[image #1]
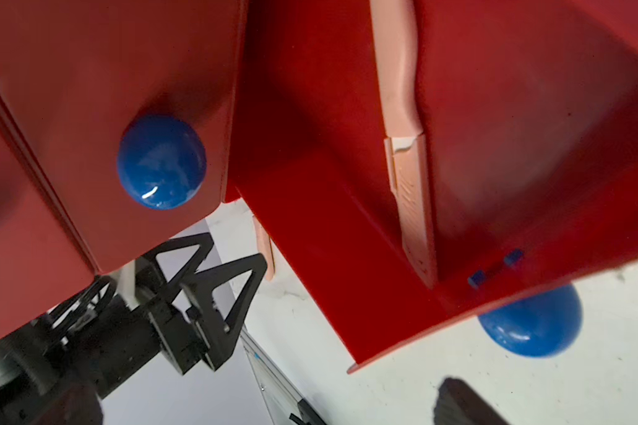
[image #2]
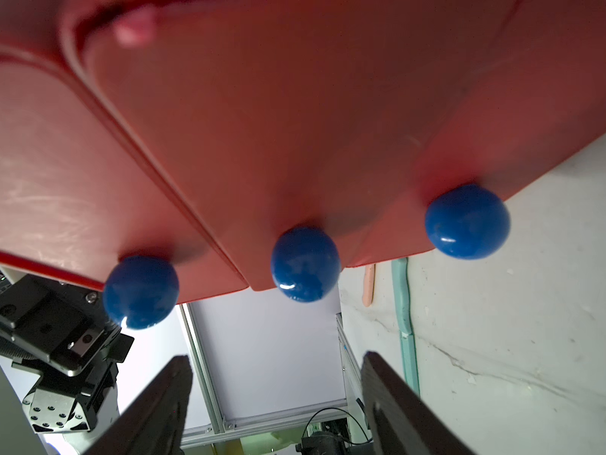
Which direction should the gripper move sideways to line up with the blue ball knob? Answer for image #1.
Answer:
right
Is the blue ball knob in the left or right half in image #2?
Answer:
left
